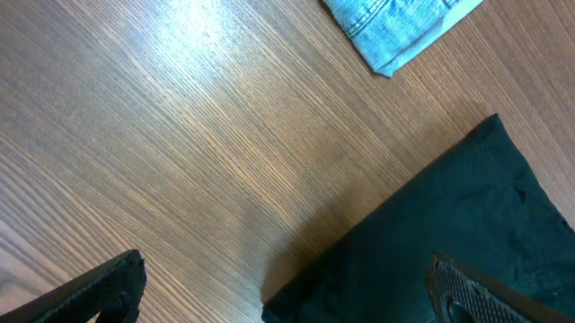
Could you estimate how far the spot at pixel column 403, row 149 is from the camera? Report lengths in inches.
11.8in.

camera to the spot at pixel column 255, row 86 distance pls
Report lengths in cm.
27.2cm.

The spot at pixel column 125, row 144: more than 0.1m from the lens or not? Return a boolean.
True

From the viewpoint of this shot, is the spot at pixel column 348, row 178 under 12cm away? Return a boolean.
False

